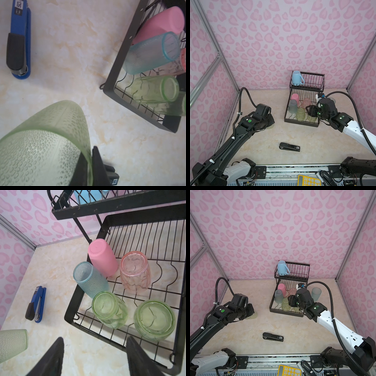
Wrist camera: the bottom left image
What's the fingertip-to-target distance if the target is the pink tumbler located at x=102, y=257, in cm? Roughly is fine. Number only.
22
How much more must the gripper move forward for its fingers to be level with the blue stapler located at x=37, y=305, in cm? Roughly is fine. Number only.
30
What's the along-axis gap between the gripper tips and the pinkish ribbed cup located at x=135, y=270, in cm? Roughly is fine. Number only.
16
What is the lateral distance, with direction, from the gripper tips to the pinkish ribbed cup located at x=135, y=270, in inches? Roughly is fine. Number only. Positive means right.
+4
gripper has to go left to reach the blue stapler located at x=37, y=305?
Yes.
